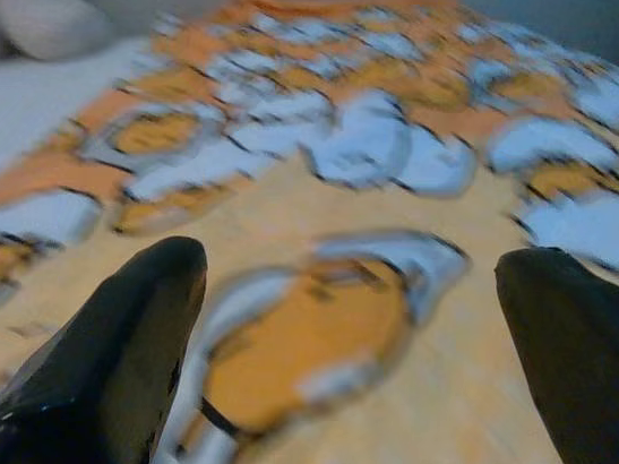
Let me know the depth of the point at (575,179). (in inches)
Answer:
16.6in
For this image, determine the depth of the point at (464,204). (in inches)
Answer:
15.8in
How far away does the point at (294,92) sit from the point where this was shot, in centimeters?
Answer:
68.4cm
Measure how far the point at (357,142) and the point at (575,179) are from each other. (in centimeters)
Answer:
21.4cm
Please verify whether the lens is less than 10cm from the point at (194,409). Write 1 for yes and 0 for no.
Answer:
0
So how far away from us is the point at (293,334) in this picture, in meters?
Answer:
0.294m
